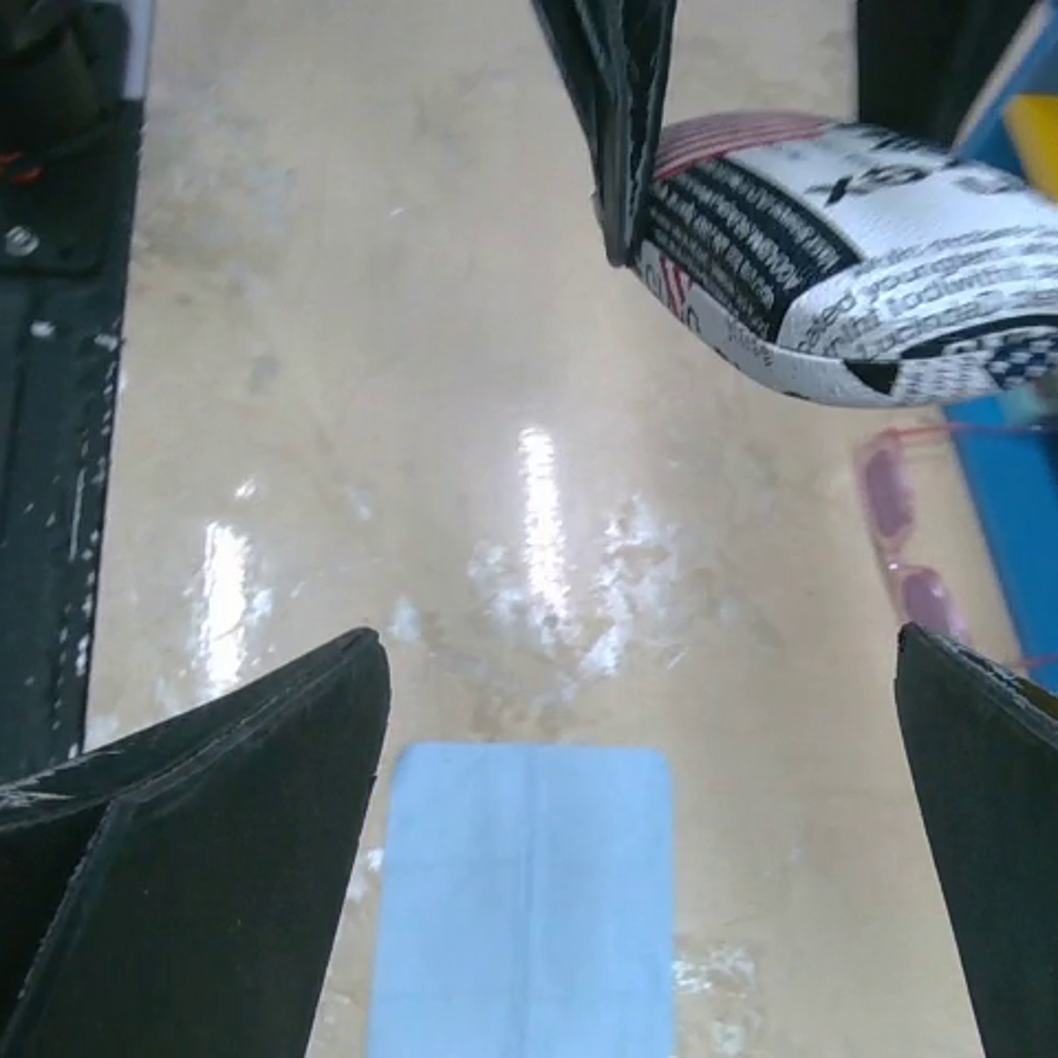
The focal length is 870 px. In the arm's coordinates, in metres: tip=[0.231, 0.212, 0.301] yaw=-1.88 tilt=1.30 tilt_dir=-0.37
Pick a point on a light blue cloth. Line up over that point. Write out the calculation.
Light blue cloth: at (527, 860)
Where the gripper would land: (500, 824)
Error right in the picture: about 0.014 m
Error up in the picture: about -0.015 m
Picture right, in the arm's axes = (cos(yaw), sin(yaw)) = (cos(-1.88), sin(-1.88)) = (-0.304, -0.953)
Picture up, in the arm's axes = (-sin(yaw), cos(yaw)) = (0.953, -0.304)
Move = error right * picture right + error up * picture up = 0.014 * (-0.304, -0.953) + (-0.015) * (0.953, -0.304) = (-0.019, -0.009) m
Goal = tip + move = (0.231, 0.212) + (-0.019, -0.009) = (0.212, 0.203) m
Distance to move = sqrt((-0.019)^2 + (-0.009)^2) = 0.021 m
Lined up already (within 0.02 m)? 0.021 >= 0.02, so no
